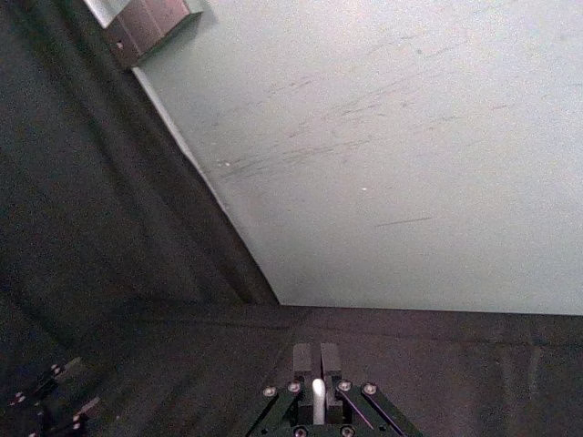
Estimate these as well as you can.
### Estimate, in the real 3D scene, the distance from point 534,320 to point 431,189. Report lengths in inches. Digits only.
13.9

### Camera-to-point 51,220 range? Report lengths in inches. Digits only.
31.3

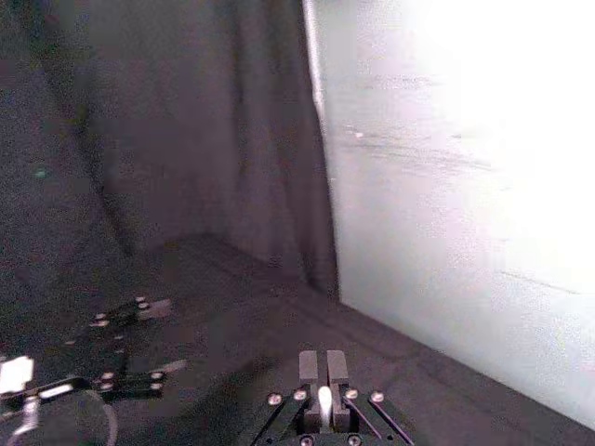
### Estimate, in the real 3D scene, the distance from point 352,301 to point 342,272. Report lengths in inches. Digits only.
3.5

### Camera-to-point 511,119 range? Report lengths in inches. Digits only.
22.2

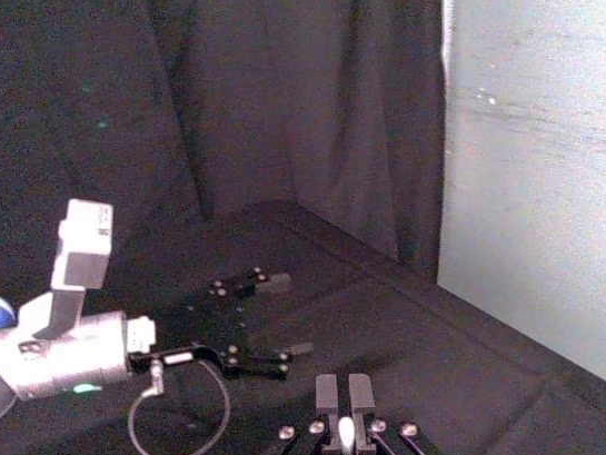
### Estimate, in the real 3D scene, the distance from point 414,18 to point 455,176. Report lengths in inches. Digits only.
12.4

### Camera-to-point 248,25 range? Report lengths in inches. Digits only.
28.3

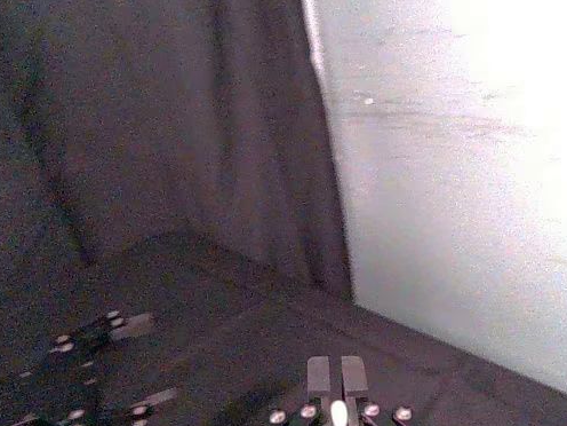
### Estimate, in the real 3D scene, the distance from point 260,213 to point 95,310. Report lengths in inches. Digits only.
14.2

### Camera-to-point 321,273 range? Report lengths in inches. Digits only.
38.2

